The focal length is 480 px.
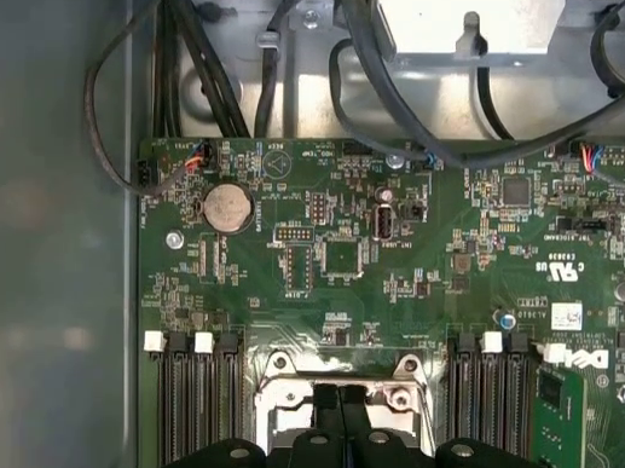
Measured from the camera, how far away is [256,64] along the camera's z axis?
0.726 ft

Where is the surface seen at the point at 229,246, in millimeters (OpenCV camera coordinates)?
(-36, 5, 208)

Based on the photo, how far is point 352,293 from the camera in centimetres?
20.7

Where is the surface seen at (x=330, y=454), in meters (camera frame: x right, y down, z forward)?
(0.004, 0.049, 0.107)

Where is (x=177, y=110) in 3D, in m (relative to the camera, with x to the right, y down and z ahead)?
(-0.063, -0.057, 0.220)

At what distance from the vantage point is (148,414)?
0.688ft

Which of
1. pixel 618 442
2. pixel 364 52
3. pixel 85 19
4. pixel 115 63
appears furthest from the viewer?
pixel 618 442

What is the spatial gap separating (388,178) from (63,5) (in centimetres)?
13.4

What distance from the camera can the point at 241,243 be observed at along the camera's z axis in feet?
0.680

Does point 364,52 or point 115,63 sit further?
point 115,63

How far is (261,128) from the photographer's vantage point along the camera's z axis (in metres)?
0.216

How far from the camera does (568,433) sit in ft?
0.584

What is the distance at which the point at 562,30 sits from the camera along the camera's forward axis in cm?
21.5

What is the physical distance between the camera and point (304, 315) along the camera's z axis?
0.681 feet

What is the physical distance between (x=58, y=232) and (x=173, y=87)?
0.318 ft

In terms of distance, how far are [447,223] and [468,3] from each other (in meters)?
0.101

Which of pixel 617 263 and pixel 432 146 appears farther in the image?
pixel 617 263

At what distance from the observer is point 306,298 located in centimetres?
20.7

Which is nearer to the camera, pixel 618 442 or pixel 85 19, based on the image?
pixel 85 19

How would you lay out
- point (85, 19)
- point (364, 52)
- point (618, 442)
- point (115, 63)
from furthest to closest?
1. point (618, 442)
2. point (115, 63)
3. point (85, 19)
4. point (364, 52)

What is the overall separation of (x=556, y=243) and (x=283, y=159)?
0.400ft

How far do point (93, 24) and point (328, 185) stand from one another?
0.108 metres

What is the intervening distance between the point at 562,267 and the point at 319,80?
0.441ft
